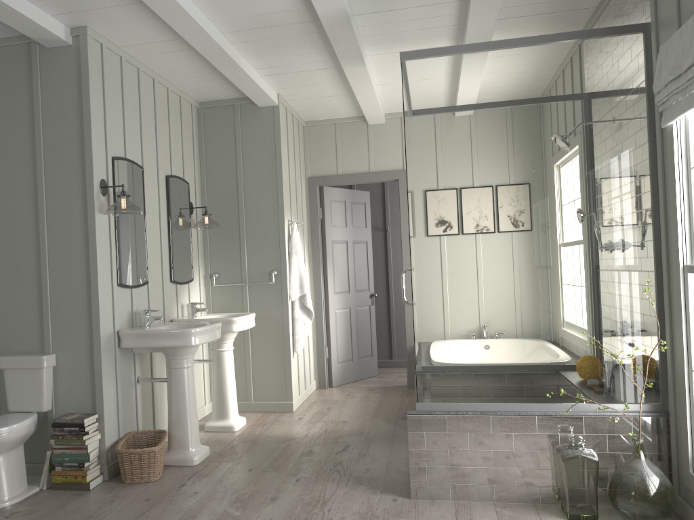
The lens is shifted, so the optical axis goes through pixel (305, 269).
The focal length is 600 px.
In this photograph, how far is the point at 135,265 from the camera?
4.10 metres

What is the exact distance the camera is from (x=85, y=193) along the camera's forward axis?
12.1 ft

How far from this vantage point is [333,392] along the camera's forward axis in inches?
236

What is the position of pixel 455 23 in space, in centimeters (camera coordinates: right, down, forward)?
(97, -159, 387)

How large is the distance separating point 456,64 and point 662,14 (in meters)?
0.94

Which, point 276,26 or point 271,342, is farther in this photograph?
point 271,342

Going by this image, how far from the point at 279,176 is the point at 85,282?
6.94ft

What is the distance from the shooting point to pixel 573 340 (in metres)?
3.01

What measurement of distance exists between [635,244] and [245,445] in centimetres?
281

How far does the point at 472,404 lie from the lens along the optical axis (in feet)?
10.2

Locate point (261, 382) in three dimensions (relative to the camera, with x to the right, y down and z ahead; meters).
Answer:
(-0.38, 1.00, 5.29)

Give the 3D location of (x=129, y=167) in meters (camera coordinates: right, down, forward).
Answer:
(-1.19, -0.69, 4.08)

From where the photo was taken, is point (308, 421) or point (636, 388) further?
point (308, 421)

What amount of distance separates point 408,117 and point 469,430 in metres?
1.66

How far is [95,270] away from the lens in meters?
3.66

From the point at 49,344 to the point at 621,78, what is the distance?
139 inches

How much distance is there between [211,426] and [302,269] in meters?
1.56

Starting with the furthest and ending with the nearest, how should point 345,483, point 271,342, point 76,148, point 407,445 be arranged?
point 271,342
point 407,445
point 76,148
point 345,483

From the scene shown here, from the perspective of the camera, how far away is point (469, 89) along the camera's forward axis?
122 inches

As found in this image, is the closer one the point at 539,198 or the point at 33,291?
the point at 539,198

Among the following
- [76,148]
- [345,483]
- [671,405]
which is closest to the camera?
[671,405]

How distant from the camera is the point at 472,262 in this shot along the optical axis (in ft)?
10.2

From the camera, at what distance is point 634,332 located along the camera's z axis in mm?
2951
